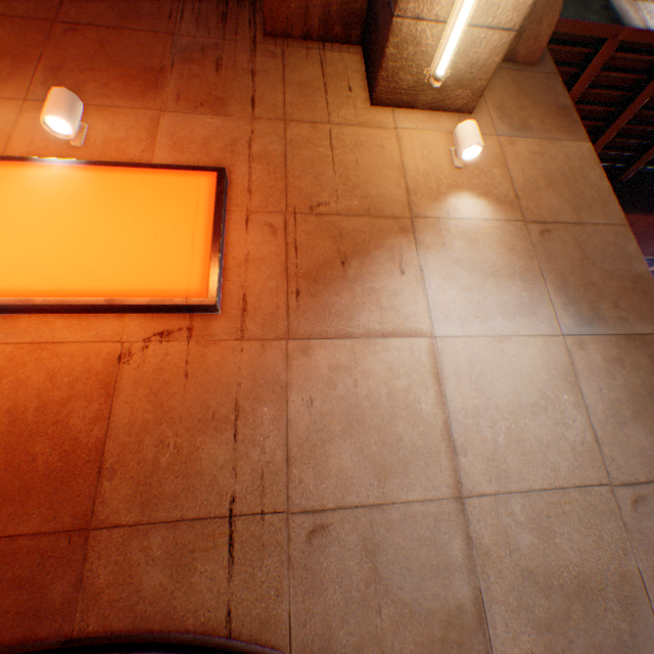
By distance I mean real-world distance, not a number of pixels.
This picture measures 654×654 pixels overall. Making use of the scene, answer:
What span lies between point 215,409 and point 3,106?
14.3ft

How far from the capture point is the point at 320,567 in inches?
101

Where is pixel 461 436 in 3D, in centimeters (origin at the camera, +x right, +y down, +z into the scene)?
(126, 103, 306)

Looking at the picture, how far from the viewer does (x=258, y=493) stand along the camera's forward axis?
2689 millimetres

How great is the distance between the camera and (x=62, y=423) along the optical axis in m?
2.70

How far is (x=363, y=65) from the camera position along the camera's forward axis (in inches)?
191

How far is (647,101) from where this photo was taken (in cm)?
817

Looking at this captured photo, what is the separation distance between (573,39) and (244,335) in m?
9.33

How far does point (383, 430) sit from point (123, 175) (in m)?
3.69

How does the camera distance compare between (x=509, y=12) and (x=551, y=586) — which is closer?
(x=551, y=586)

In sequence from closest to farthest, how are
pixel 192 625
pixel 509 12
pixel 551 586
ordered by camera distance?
pixel 192 625, pixel 551 586, pixel 509 12

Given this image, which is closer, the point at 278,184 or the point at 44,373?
the point at 44,373

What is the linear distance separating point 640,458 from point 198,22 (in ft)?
25.2

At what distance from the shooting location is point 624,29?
6.41m

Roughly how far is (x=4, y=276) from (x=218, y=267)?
1811 millimetres

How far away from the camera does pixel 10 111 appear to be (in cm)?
376

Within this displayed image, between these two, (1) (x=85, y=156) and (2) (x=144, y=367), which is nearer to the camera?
(2) (x=144, y=367)

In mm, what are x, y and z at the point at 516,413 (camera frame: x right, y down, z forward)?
(1861, 848, 3211)

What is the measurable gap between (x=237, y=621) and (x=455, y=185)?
494cm

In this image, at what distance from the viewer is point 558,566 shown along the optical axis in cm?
277

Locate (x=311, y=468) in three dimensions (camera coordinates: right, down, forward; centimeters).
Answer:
(-14, 121, 280)

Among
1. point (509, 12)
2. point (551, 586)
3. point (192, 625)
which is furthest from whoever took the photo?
point (509, 12)

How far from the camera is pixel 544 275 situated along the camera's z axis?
3.87 metres
